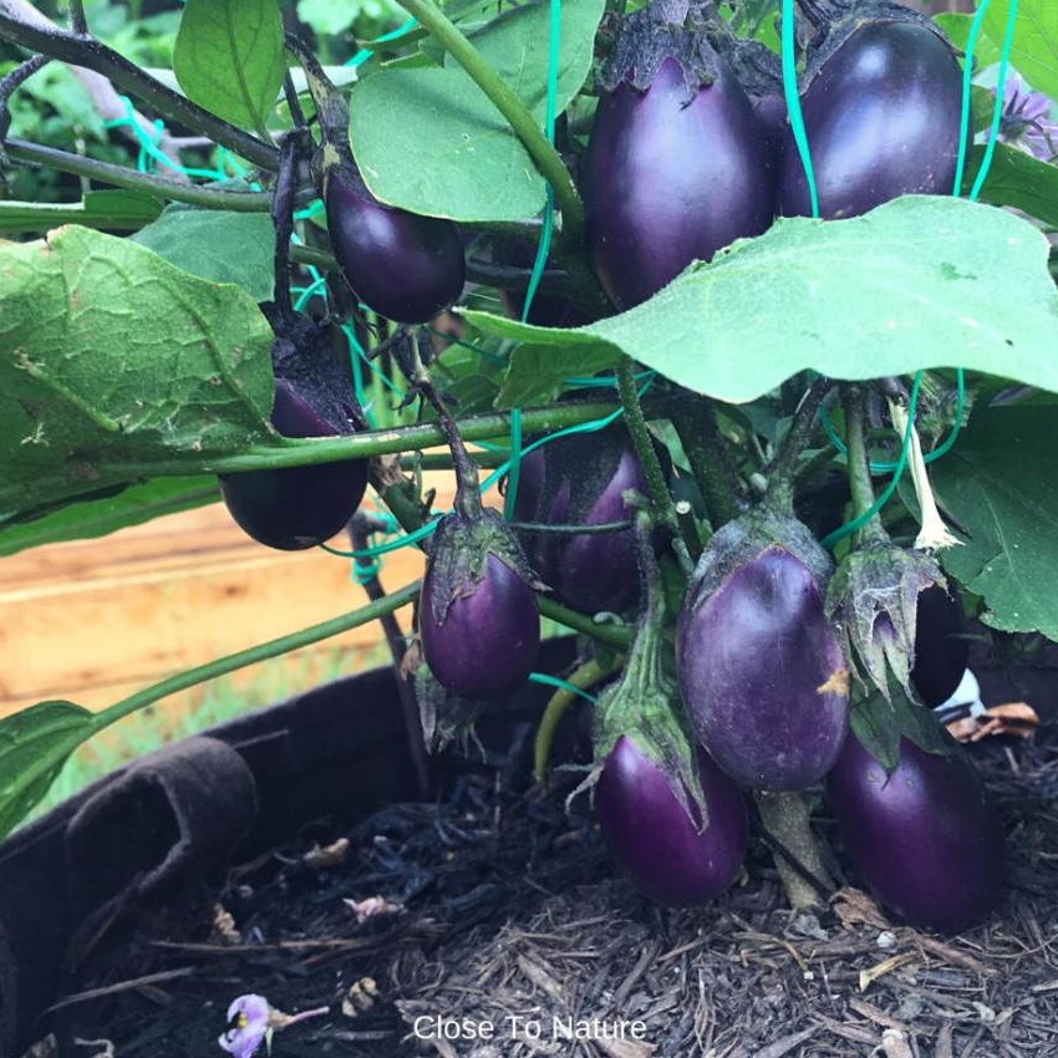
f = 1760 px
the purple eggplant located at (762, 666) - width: 5.1 cm
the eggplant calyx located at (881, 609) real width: 3.7 cm
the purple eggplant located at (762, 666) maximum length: 8.6 cm
